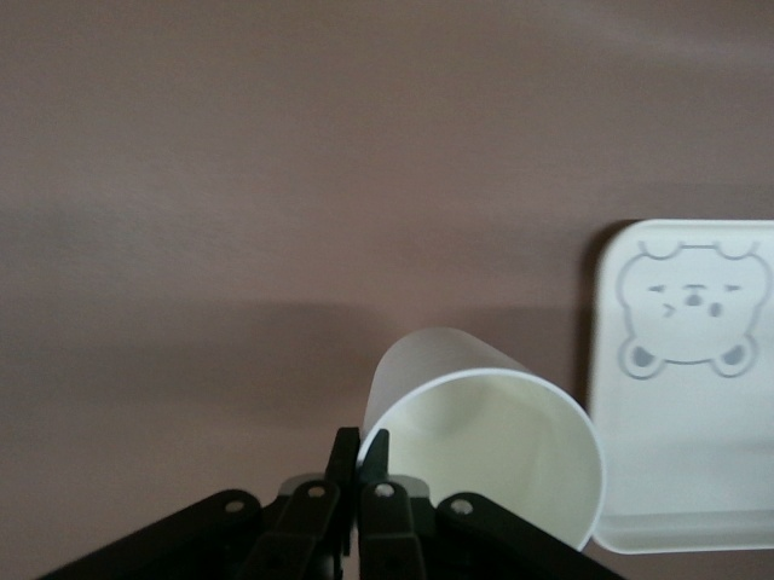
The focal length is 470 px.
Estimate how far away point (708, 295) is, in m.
0.299
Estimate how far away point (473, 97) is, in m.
0.277
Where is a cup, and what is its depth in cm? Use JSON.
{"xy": [496, 447], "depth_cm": 19.7}
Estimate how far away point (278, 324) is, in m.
0.288
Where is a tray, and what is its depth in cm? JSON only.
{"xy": [676, 471], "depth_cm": 31.3}
